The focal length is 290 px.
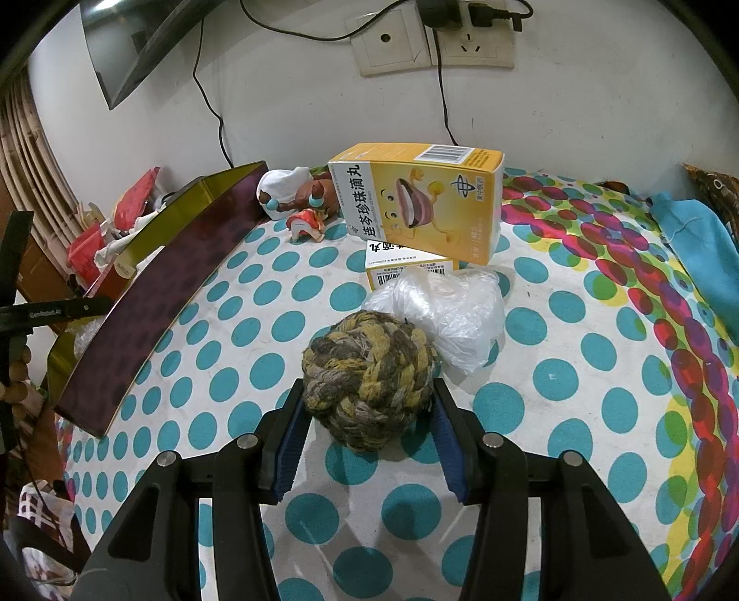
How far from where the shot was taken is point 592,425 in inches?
3.60

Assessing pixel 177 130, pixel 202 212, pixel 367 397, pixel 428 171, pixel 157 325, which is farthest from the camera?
pixel 177 130

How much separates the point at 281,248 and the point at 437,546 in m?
0.239

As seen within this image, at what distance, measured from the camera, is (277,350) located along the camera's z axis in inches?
6.49

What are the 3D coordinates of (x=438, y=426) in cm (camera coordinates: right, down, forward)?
(2.5, 4.1, 9.6)

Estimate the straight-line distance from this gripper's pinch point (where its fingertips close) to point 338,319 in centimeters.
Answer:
5.5

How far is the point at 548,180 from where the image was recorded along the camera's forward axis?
22.4cm

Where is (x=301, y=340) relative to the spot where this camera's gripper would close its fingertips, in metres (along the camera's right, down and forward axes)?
(-0.041, -0.021, 0.036)

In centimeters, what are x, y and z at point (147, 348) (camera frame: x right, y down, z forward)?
(-19.1, 2.9, 18.9)

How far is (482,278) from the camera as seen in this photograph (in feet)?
0.389

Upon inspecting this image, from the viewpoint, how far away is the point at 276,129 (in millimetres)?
341

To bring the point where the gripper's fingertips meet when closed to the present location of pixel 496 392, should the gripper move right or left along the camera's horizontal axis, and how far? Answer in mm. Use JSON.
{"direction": "right", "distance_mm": 57}

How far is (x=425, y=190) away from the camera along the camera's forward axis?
0.116 metres

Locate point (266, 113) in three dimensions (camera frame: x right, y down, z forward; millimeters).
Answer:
(-151, -296, 322)

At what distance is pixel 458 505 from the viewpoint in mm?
90

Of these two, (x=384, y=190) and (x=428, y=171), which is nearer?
(x=428, y=171)

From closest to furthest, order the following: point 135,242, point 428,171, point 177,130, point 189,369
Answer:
1. point 428,171
2. point 189,369
3. point 135,242
4. point 177,130

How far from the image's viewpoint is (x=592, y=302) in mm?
130

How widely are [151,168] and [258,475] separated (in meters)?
0.786

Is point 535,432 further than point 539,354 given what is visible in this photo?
No

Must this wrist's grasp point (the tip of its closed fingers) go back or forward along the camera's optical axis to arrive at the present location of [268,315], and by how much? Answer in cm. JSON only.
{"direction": "forward", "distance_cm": 5.7}

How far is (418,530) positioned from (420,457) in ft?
0.106

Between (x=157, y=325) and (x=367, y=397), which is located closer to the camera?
(x=367, y=397)

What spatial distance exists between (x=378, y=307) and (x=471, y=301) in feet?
0.142

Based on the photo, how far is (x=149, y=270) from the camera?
18.0 cm

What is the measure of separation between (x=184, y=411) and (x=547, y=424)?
0.674 ft

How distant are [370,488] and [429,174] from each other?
135mm
